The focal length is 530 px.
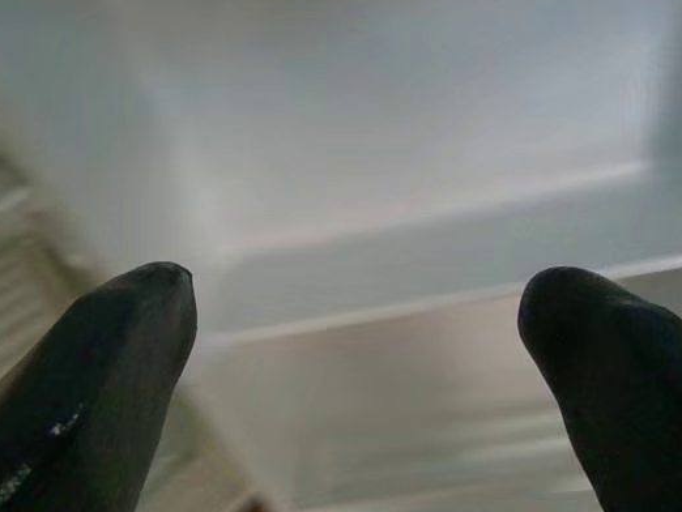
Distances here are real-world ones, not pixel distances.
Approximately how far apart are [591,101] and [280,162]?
0.163 m

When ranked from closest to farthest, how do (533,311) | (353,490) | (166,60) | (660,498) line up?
(660,498) < (533,311) < (166,60) < (353,490)

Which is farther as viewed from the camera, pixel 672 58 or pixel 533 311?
pixel 672 58

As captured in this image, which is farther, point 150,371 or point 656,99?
point 656,99

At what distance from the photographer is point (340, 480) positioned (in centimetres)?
43.9

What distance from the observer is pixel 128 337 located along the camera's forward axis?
0.225 feet

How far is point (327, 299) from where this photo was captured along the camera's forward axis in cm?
27.7

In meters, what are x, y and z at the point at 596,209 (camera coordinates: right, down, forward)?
(0.138, -0.025, 0.289)

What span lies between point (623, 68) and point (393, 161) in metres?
0.120

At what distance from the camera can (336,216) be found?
308mm

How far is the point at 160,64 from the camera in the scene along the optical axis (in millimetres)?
233

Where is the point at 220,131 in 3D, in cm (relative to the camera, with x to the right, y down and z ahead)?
(-6.1, -6.3, 26.8)

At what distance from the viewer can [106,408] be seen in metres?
0.063

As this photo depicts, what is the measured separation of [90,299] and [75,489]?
2.6cm

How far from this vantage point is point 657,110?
275mm

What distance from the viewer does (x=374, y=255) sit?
0.964ft

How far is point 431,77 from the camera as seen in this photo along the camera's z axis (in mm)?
258

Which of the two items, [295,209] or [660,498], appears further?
[295,209]

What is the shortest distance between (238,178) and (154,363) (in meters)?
0.217

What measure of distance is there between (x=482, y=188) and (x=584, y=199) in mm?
56

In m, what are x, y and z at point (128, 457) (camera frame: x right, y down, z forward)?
(-0.029, 0.028, 0.071)

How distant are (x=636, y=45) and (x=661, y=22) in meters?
0.013

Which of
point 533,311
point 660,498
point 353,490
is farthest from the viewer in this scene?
point 353,490
